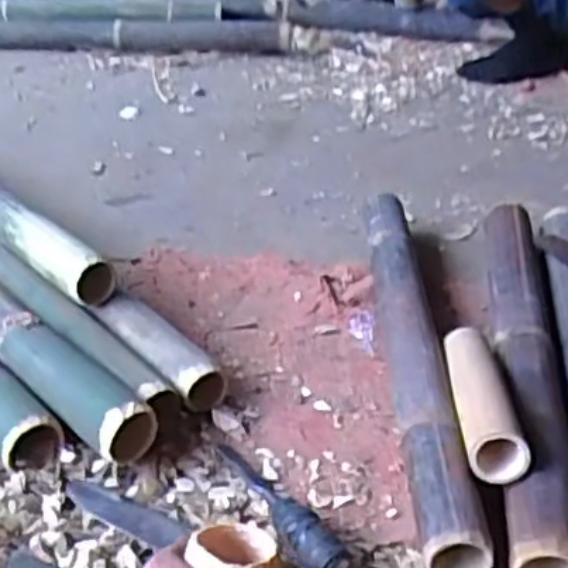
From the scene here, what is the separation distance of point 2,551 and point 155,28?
5.148 feet

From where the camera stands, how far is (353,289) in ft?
3.441

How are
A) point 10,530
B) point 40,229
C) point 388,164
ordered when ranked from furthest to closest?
point 388,164, point 40,229, point 10,530

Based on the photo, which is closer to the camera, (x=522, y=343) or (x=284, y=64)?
(x=522, y=343)

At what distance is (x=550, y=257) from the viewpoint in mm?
1028

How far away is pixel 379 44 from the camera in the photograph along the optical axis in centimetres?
177.4

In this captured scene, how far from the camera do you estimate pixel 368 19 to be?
1.900 m

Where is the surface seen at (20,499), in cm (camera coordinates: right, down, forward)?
(-23.1, 18.9, 72.7)

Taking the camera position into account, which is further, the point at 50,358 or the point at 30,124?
the point at 30,124

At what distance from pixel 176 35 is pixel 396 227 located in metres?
1.050

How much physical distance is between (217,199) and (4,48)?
0.977 metres

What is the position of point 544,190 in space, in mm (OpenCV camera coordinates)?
(388, -138, 1306)

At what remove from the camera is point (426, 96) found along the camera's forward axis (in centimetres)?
161.3

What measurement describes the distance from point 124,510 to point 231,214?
1.977 feet

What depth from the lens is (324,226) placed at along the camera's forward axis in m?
1.215

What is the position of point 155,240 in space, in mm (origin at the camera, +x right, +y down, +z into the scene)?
(-180, -61, 1189)

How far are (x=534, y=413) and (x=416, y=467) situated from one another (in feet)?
0.430

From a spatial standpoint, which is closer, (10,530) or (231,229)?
(10,530)

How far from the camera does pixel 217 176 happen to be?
1352 mm

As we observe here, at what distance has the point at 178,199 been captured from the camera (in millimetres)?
1289

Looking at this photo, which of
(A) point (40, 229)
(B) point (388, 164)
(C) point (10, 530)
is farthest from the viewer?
(B) point (388, 164)

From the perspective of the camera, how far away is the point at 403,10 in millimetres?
1844

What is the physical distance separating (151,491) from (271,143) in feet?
2.777
